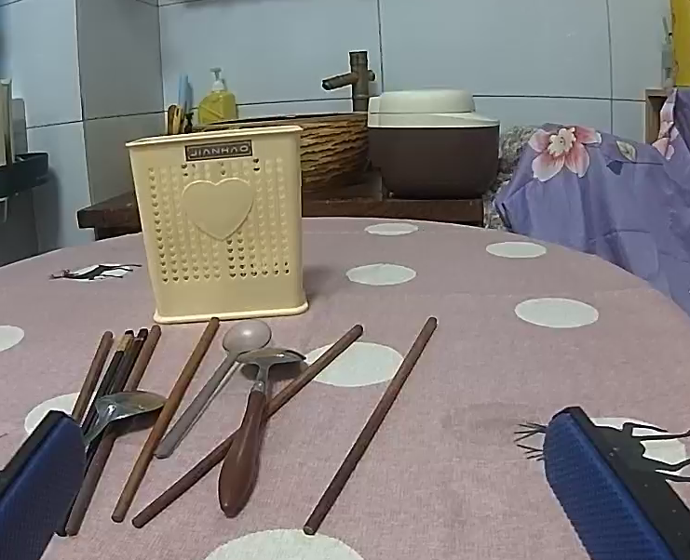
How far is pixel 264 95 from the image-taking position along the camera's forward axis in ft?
4.658

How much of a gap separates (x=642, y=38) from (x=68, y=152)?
142.0cm

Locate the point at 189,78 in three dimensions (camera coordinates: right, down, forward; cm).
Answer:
(-41.3, -53.8, 142.6)

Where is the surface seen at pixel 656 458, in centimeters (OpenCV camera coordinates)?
(16.3, 9.4, 25.8)

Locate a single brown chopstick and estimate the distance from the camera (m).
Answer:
(372, 422), 0.316 m

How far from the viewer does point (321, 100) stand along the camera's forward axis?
1408mm

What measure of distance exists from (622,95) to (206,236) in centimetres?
126.2

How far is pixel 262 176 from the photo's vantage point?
0.446m

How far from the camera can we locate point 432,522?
236mm

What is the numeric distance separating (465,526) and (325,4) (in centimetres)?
136.3

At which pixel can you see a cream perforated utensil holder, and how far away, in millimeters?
(227, 231), 457 millimeters

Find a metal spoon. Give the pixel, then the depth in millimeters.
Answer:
[124,409], 310 millimeters

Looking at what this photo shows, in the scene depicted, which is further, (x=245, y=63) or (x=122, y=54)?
(x=245, y=63)

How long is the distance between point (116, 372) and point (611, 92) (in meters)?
1.368

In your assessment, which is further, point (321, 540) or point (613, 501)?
point (321, 540)

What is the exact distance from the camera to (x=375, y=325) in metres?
0.457

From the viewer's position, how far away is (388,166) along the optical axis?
0.985m

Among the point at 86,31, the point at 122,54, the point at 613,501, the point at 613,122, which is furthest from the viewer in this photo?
the point at 613,122

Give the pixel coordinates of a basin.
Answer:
(311,142)

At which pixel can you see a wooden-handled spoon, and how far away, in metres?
(250, 432), 0.293 metres

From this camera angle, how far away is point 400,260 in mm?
631

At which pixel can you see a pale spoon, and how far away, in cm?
(245, 339), 41.4 cm

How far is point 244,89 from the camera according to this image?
1421mm
